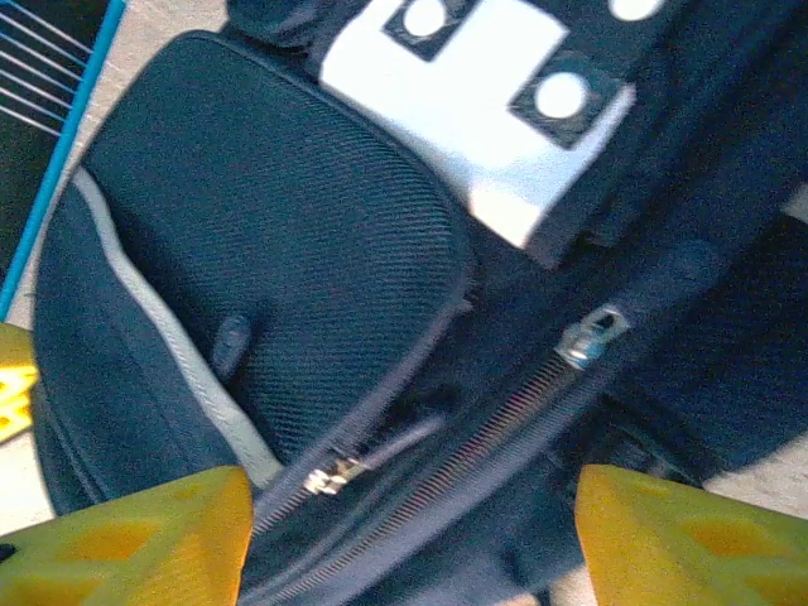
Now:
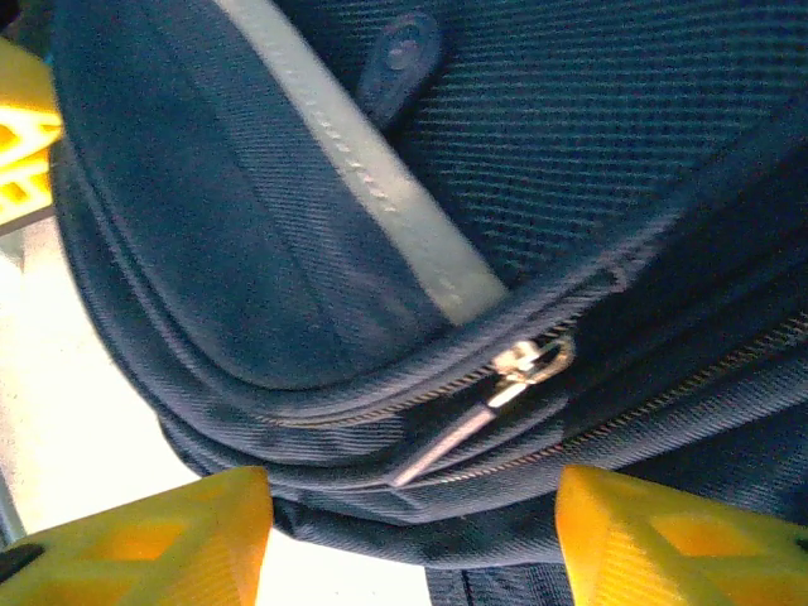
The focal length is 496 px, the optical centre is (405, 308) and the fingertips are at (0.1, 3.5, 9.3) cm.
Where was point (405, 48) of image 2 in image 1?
[233, 335]
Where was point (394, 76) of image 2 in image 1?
[229, 350]
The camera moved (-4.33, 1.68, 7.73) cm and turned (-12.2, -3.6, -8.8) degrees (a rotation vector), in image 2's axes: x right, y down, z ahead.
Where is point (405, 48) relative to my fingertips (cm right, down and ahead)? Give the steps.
In image 1: (233, 335)
Lens distortion: small
Without the rotation = (233, 335) rotated by (12.2, 3.6, 8.8) degrees = (271, 205)
Parallax in y = 205 − 48 = 157 px
Pixels from centre = 205 − 308 = -103 px
Depth = (focal length × move down − pixels from centre × move ahead) / parallax = (496 × 1.68 − (-103) × 7.73) / 157 = (833.28 − (-796.19)) / 157 = 1629.47 / 157 = 10.4 cm
Right of the camera = (x − centre x) × depth / focal length = (405 − 405) × 10.4 / 496 = 0.0 cm
Down from the camera = (y − centre y) × depth / focal length = (48 − 308) × 10.4 / 496 = -5.5 cm
From the fingertips = (right, down, depth) − fingertips = (0.0, -5.5, 10.4) − (0.1, 3.5, 9.3) = (-0.1, -9.0, 1.1) cm
Between the fingers? no
